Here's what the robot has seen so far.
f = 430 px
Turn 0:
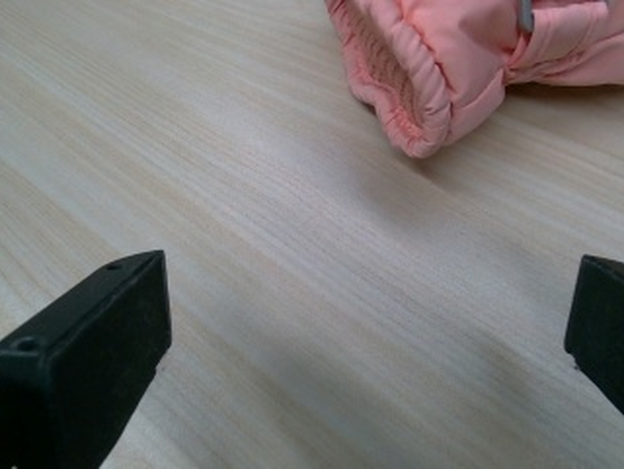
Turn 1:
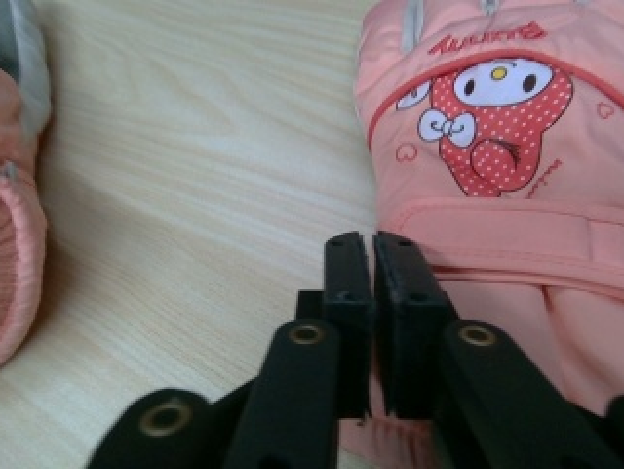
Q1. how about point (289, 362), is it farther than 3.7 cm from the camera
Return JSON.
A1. {"estimate": true}

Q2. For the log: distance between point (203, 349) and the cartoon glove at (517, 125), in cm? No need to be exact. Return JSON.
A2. {"estimate_cm": 13}

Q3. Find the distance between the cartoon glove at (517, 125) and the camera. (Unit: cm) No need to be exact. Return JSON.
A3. {"estimate_cm": 11}

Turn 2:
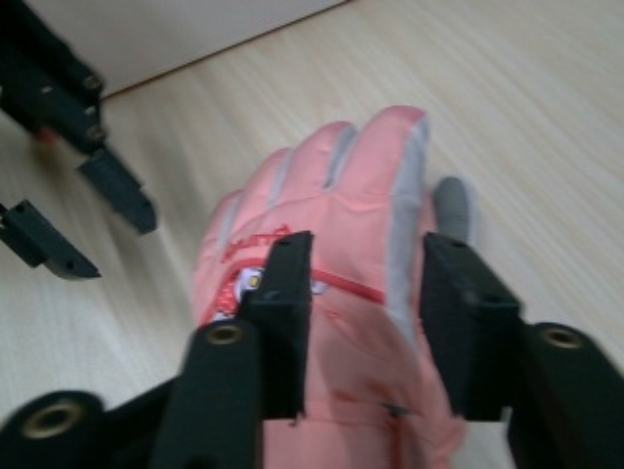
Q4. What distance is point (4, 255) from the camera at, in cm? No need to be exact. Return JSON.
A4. {"estimate_cm": 24}

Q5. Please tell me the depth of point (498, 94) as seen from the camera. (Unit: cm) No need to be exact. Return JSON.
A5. {"estimate_cm": 28}

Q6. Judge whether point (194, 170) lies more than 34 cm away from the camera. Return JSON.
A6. {"estimate": false}

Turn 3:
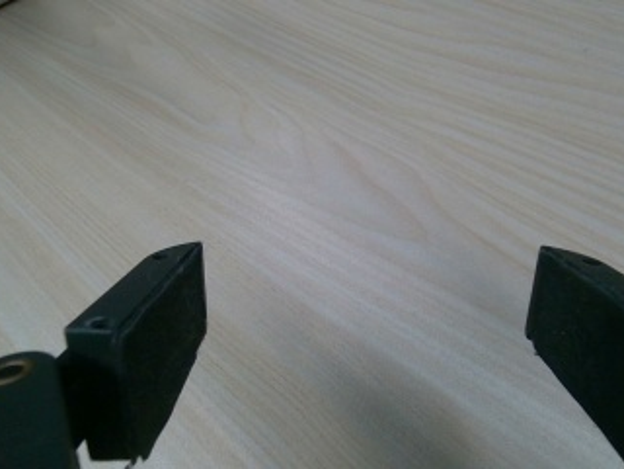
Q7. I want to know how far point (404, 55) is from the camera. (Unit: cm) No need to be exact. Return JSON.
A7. {"estimate_cm": 23}

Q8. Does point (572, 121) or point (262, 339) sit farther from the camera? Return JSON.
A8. {"estimate": "point (572, 121)"}

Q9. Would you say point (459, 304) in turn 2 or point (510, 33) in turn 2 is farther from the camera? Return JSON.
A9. {"estimate": "point (510, 33) in turn 2"}

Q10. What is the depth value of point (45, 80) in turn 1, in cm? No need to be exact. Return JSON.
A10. {"estimate_cm": 22}

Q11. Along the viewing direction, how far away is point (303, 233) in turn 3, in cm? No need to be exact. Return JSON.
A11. {"estimate_cm": 18}

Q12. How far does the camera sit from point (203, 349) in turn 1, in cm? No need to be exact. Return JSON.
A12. {"estimate_cm": 16}

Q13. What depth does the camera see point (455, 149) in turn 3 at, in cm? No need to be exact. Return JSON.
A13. {"estimate_cm": 19}

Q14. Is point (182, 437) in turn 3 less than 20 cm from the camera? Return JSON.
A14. {"estimate": true}

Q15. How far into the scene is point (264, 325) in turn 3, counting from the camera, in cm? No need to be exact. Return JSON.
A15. {"estimate_cm": 16}

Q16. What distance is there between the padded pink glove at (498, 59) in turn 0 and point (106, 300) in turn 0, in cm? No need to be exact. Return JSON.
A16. {"estimate_cm": 11}

